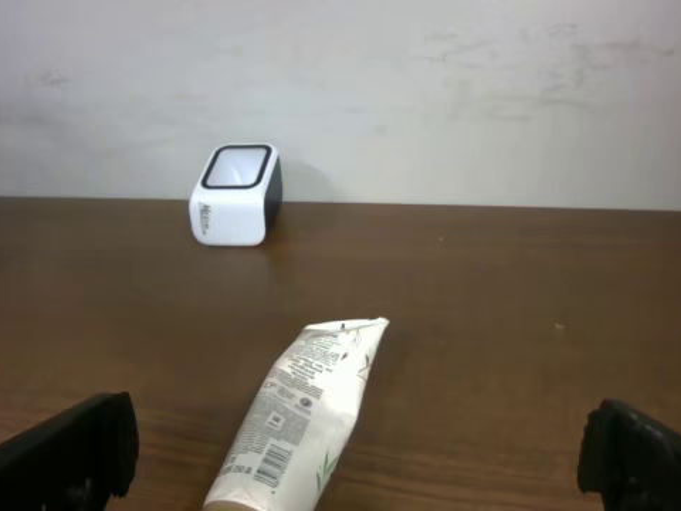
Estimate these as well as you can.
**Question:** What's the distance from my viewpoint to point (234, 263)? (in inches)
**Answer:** I'd say 20.4 in.

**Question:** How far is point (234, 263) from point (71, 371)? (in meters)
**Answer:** Close to 0.193 m.

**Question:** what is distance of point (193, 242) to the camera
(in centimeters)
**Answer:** 57.0 cm from the camera.

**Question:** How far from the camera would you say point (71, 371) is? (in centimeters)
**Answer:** 37.7 cm from the camera.

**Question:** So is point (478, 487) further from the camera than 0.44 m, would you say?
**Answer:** No.

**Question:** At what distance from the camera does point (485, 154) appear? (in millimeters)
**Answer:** Approximately 575 mm.

